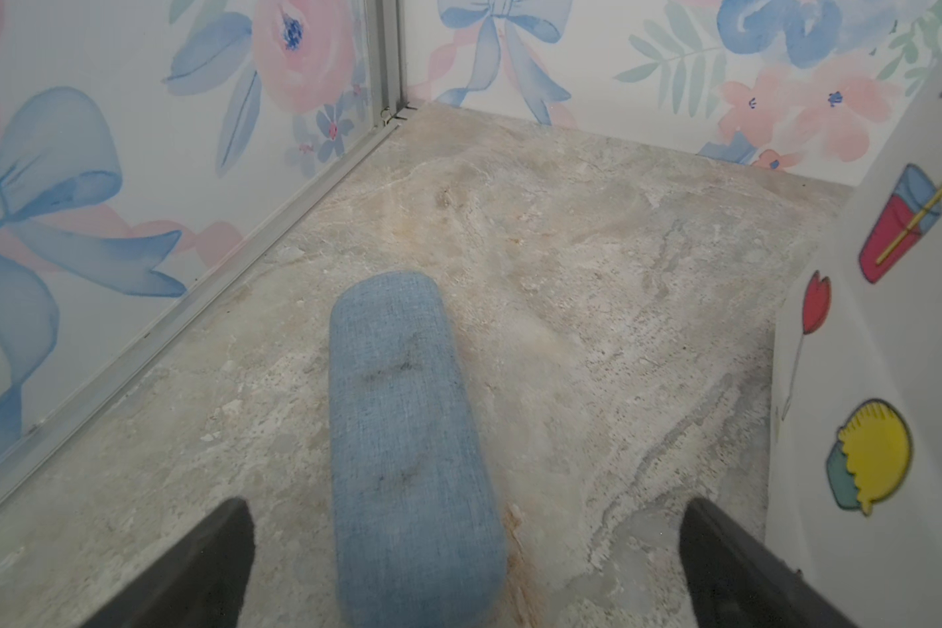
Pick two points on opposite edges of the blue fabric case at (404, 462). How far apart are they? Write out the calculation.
Physical size ≈ 5.7 cm
Endpoints: (331, 467), (483, 457)
Size in the image = sqrt((483 - 331)^2 + (467 - 457)^2) = 152 px
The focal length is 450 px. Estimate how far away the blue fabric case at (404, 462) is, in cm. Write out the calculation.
Depth = focal length * physical size / size in the image = 450 * 5.7 / 152 = 16.9 cm
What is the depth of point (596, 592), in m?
0.167
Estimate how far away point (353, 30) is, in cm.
46.2
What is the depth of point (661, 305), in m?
0.280
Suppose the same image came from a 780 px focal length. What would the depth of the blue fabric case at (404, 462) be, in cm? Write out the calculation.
Depth = focal length * physical size / size in the image = 780 * 5.7 / 152 = 29.2 cm
